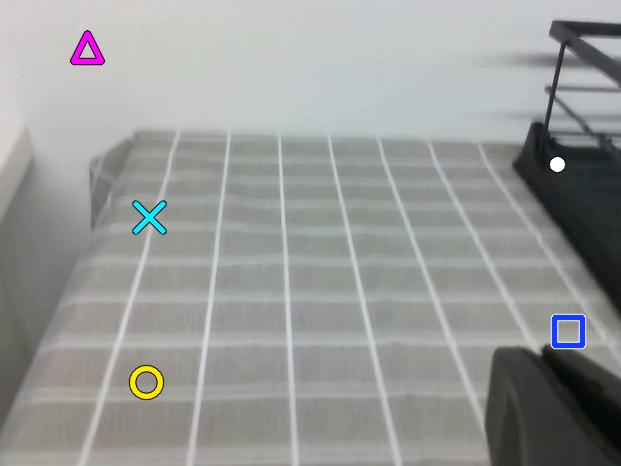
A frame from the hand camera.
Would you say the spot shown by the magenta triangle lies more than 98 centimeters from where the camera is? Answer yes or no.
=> no
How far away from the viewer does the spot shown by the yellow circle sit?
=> 31.8 centimeters
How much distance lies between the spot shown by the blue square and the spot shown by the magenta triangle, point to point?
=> 46.0 centimeters
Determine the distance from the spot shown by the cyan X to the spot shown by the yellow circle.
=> 17.1 centimeters
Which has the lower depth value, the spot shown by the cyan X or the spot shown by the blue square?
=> the spot shown by the blue square
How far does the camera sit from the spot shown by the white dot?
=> 48.5 centimeters
